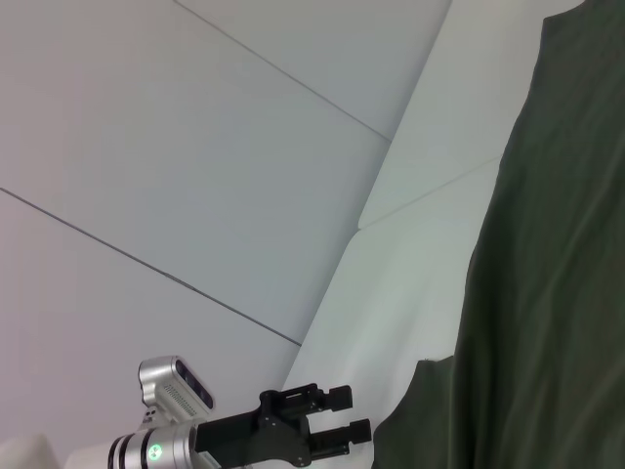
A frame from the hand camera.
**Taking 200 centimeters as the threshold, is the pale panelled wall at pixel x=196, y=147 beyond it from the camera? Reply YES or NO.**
NO.

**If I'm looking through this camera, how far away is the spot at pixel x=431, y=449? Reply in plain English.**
Looks like 43.9 centimeters.

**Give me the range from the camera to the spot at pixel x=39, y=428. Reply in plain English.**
Roughly 77.5 centimeters from the viewpoint.

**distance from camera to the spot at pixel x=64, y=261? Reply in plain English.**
That's 81.9 centimeters.

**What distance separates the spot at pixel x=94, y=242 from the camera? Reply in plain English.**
Approximately 83.7 centimeters.

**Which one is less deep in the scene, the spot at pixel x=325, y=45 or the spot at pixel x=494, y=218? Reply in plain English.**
The spot at pixel x=494, y=218 is closer to the camera.

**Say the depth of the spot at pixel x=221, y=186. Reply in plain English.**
Estimated at 91.8 centimeters.

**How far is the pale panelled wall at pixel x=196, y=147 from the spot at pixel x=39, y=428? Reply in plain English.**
44.8 centimeters

